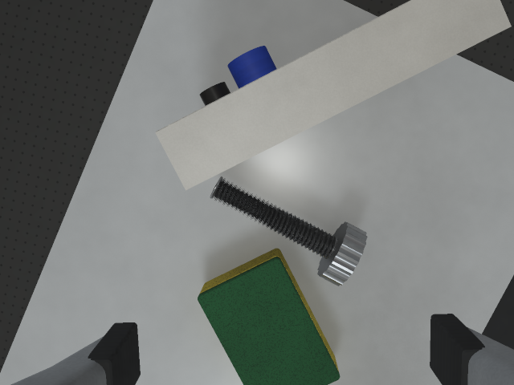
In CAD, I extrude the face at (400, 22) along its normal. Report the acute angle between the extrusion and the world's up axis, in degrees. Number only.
0

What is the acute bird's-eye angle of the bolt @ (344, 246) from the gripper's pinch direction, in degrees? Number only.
30

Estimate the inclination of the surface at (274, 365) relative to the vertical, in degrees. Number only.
90

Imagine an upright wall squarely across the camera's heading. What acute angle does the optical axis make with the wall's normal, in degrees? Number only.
83

